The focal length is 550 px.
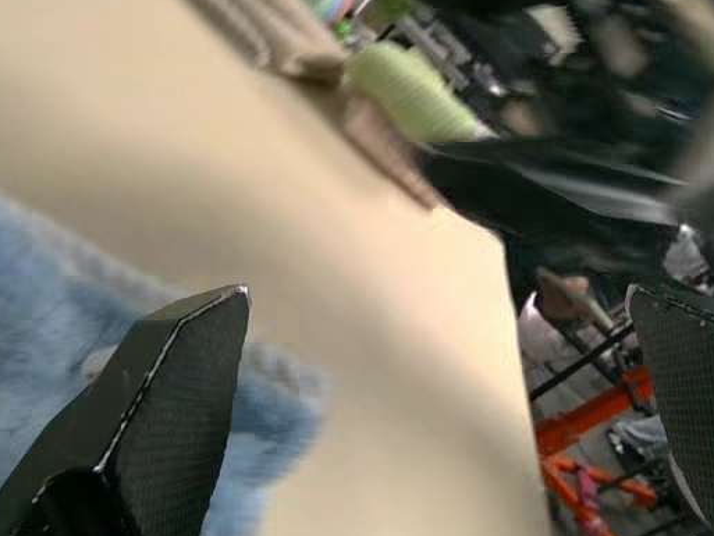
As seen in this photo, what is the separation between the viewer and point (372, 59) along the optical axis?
17.91 inches

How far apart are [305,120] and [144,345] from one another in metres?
0.374

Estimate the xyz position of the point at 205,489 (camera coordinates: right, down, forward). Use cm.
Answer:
(-2.2, 3.3, 8.2)

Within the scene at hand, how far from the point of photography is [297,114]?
420 millimetres

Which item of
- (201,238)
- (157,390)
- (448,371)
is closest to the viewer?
(157,390)

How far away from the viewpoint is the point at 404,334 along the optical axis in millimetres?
302

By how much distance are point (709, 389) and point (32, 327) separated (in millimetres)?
142

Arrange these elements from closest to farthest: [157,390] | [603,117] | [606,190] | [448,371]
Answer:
[157,390], [606,190], [603,117], [448,371]

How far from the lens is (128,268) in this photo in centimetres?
17.6

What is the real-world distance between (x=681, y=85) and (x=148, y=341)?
14.5 cm

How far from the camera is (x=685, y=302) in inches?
3.21

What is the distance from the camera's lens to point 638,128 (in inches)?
5.65

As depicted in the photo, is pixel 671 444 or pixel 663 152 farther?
pixel 663 152

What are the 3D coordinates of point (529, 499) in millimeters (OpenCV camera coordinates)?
(91, 122, 284)

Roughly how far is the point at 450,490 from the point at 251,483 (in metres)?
0.113

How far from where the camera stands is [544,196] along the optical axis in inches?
4.51

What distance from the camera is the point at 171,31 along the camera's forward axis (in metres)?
0.354

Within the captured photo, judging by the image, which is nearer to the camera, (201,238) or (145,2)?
(201,238)

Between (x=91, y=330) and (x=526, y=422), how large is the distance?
11.09 inches

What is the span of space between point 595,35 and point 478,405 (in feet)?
0.712

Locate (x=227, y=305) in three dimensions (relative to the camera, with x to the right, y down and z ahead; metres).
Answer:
(-0.022, 0.007, 0.097)

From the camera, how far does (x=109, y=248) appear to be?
0.181m

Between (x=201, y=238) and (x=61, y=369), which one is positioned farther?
(x=201, y=238)
